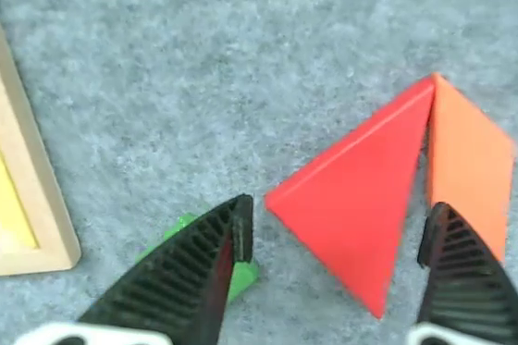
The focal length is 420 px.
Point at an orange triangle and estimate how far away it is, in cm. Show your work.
Position in the image: (467, 165)
Opposite edges: (429, 165), (512, 169)
Span in the image = √((512 − 429)² + (169 − 165)²) = 83 px
True span ≈ 2.6 cm
Distance = focal length × true span / span in the image = 420 × 2.6 / 83 = 13.2 cm
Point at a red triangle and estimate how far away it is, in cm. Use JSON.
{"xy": [361, 194], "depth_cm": 13.9}
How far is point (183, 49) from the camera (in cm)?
13.3
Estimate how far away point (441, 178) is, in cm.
13.7
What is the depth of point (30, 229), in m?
0.151
